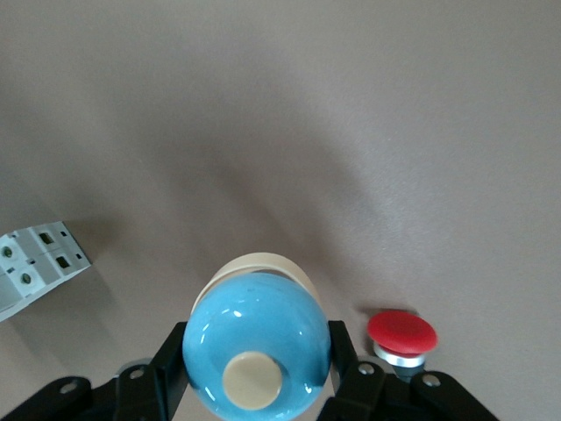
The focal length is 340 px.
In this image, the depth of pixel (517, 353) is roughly 20.4 cm.
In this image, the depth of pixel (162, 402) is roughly 10.9 cm.
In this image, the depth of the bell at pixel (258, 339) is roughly 11.6 cm.
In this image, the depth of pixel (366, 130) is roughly 19.4 cm.
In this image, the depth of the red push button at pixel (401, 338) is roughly 17.6 cm.
